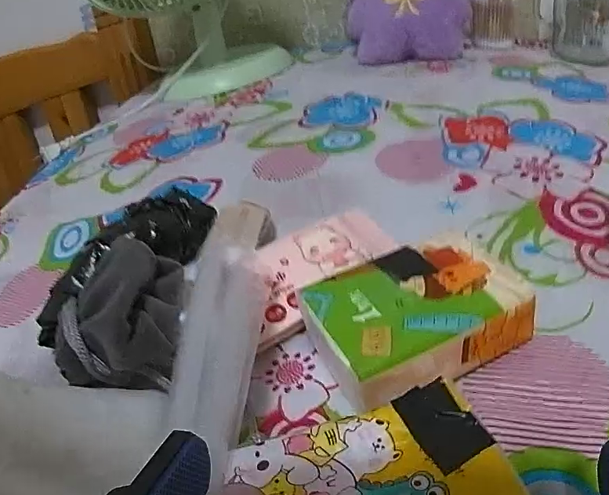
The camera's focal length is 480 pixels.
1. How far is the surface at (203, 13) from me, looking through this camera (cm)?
53.3 cm.
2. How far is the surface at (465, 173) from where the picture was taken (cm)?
27.7 cm.
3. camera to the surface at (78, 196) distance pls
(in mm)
373 mm.
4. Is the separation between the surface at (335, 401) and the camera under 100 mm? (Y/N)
N.
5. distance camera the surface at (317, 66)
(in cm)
55.2 cm.
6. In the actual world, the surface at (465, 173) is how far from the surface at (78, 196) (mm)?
301 mm.
